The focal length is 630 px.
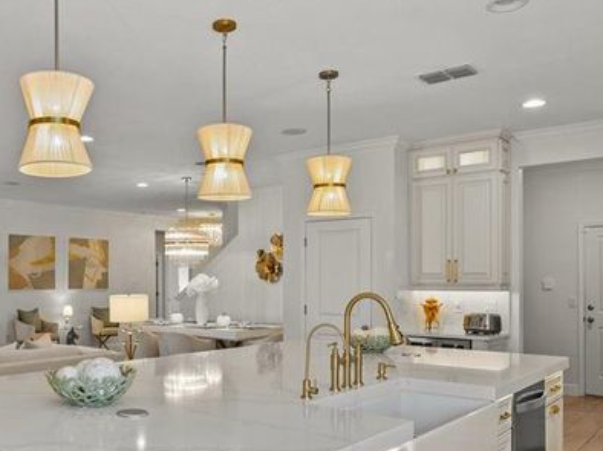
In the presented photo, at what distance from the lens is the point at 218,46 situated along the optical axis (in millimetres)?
3618

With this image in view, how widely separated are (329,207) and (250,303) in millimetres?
4306

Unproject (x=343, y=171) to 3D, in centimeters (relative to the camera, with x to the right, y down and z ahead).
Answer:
(24, -33, 422)

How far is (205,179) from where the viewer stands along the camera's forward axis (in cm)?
314

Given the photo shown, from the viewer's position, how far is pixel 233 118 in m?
5.17

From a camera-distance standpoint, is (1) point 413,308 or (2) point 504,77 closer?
(2) point 504,77

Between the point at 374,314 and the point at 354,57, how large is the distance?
295cm

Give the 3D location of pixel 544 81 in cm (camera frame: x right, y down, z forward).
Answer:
(158, -94, 472)

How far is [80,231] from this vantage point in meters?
10.8

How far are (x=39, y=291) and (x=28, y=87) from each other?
873 cm

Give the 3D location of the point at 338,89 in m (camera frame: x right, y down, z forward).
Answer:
(0.23, -0.93, 4.61)

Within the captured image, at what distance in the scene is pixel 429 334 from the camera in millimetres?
6334

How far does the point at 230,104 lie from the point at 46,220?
266 inches

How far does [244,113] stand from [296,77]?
0.90 metres

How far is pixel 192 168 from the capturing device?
7376mm

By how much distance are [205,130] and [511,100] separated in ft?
9.38

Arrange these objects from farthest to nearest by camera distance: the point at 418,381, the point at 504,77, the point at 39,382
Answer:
the point at 504,77 → the point at 418,381 → the point at 39,382

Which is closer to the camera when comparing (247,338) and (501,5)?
(501,5)

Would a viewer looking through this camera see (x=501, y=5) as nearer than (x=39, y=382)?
No

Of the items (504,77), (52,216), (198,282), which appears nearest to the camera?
(504,77)

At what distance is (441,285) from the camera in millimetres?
6277

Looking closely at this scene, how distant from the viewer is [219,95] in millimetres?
4561

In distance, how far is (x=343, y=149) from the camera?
6.51m
